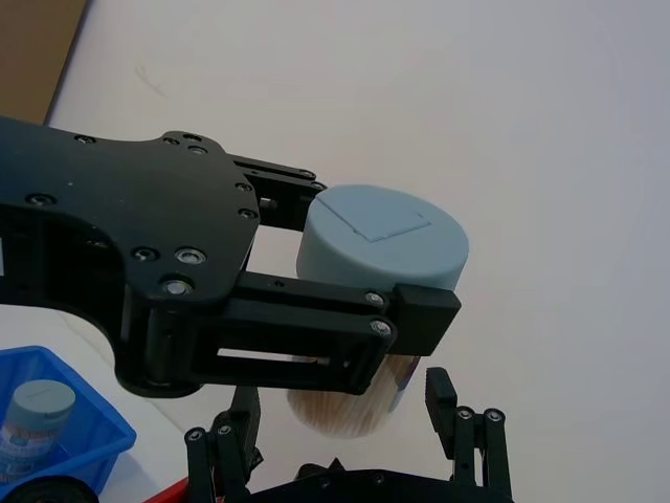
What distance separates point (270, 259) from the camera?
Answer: I'd say 500 mm.
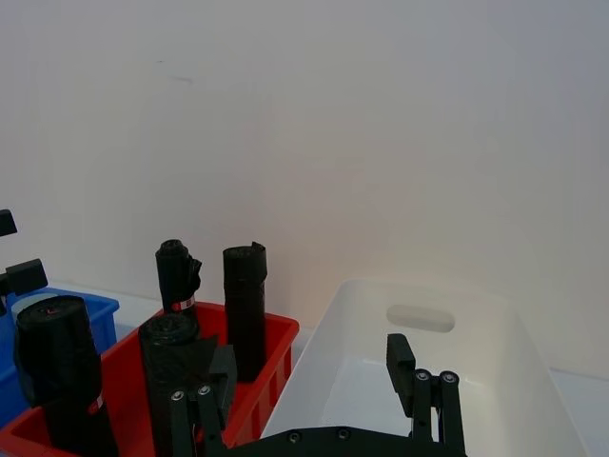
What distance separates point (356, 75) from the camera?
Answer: I'd say 440 mm.
